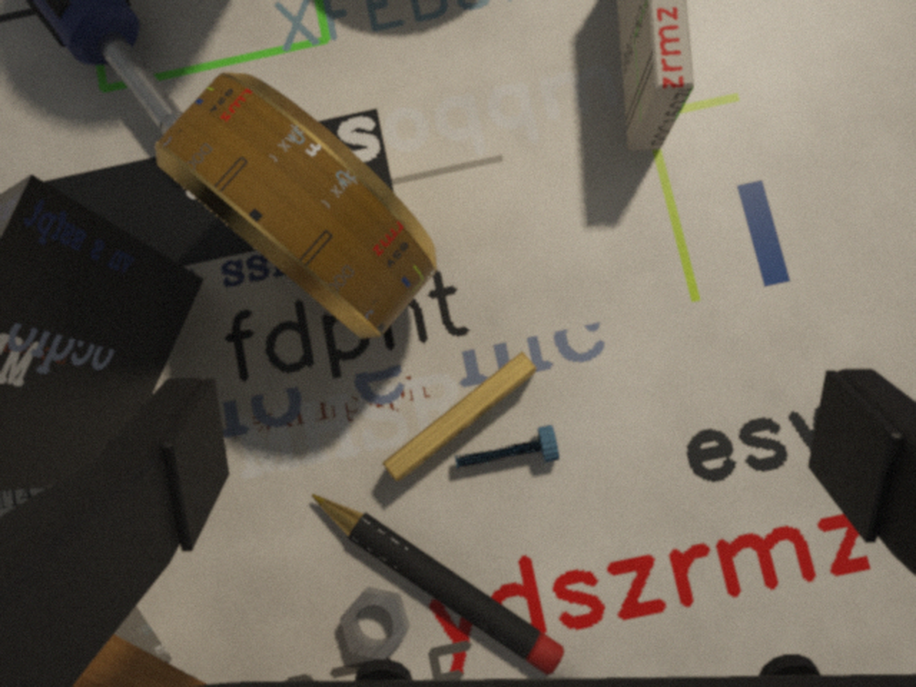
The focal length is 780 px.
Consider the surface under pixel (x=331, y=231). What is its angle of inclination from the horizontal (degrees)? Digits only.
35
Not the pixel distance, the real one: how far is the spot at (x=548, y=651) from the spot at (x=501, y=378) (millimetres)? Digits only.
87
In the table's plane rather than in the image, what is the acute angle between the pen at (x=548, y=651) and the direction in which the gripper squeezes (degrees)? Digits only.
34
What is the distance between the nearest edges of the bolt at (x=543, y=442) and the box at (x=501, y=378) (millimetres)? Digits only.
5
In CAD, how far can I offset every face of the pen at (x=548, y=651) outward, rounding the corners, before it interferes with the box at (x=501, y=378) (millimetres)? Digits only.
15
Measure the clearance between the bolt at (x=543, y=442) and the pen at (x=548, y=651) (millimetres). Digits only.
28
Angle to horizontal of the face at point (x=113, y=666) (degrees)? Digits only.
90
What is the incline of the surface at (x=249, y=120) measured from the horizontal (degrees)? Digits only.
14
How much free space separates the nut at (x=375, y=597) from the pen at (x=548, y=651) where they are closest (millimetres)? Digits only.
6
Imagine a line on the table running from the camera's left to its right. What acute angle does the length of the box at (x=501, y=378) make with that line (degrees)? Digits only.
38
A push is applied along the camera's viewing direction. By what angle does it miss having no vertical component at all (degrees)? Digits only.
81
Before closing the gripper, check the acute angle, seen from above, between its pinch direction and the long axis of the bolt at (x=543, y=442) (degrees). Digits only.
11
